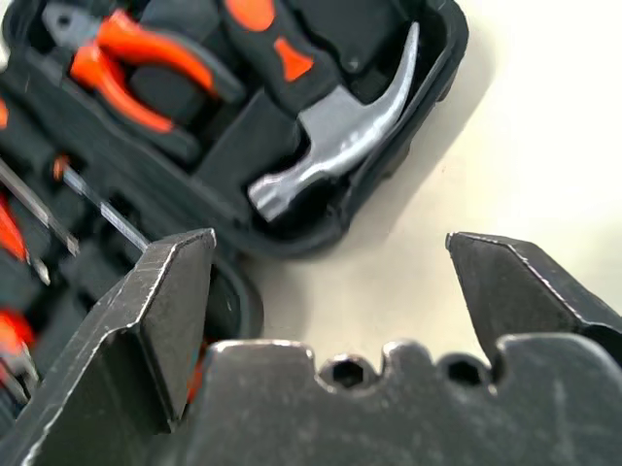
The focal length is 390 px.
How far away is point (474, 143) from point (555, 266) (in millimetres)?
95

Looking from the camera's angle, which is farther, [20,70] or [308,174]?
[20,70]

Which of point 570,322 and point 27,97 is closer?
point 570,322

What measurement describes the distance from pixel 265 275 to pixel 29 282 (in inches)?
4.84

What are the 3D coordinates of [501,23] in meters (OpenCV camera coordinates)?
(0.081, -0.085, 0.157)

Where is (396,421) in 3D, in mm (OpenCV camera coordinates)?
(10, 22, 43)

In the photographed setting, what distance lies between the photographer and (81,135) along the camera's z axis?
187 millimetres

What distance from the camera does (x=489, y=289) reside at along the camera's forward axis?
8.3 cm

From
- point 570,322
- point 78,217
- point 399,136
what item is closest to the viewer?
point 570,322

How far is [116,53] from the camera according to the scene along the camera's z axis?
186mm

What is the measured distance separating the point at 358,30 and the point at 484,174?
0.079 m

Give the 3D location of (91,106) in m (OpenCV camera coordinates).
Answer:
(-0.104, -0.059, 0.184)

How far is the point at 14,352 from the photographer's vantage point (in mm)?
185

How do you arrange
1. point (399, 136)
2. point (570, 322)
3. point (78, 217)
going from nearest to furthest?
1. point (570, 322)
2. point (399, 136)
3. point (78, 217)

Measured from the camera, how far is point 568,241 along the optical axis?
5.49 inches

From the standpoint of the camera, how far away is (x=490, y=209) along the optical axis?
0.486 feet

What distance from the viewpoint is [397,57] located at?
6.29 inches

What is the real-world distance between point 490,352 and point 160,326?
2.62 inches

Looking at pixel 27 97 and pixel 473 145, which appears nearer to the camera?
pixel 473 145

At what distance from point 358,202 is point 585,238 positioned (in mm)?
84

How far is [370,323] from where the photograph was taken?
0.148 m

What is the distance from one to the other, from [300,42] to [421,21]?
0.050m

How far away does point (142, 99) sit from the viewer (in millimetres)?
182
